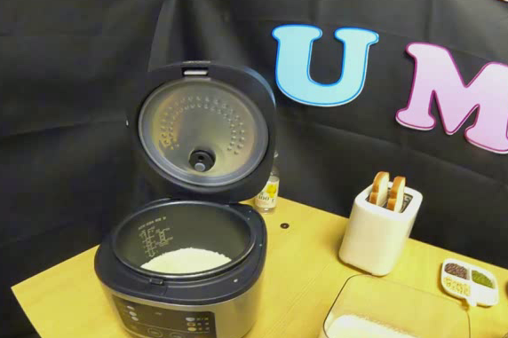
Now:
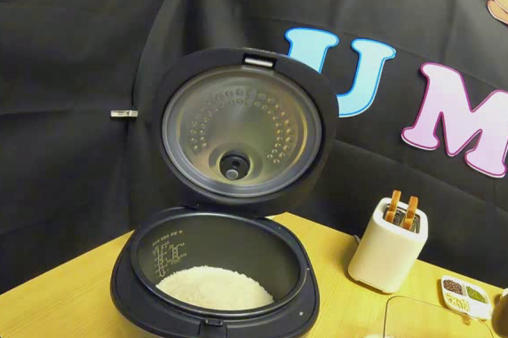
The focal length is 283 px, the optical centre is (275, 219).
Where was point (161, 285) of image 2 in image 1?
[147, 262]
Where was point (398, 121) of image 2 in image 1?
[391, 104]
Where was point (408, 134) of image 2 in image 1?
[402, 116]
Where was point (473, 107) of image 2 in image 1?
[467, 82]
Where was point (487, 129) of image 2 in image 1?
[484, 103]
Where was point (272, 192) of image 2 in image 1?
[237, 180]
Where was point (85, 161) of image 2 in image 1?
[108, 167]
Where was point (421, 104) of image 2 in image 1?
[412, 84]
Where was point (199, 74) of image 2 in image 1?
[157, 87]
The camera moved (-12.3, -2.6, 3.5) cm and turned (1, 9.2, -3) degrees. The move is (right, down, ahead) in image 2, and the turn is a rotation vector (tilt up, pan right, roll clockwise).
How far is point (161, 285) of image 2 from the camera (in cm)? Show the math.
Same point in image 1: (147, 262)
Lens distortion: too large to triangulate
Depth by eye ≈ 36.7 cm
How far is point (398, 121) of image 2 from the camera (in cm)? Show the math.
Same point in image 1: (391, 104)
Lens distortion: too large to triangulate
Depth by eye ≈ 72.0 cm
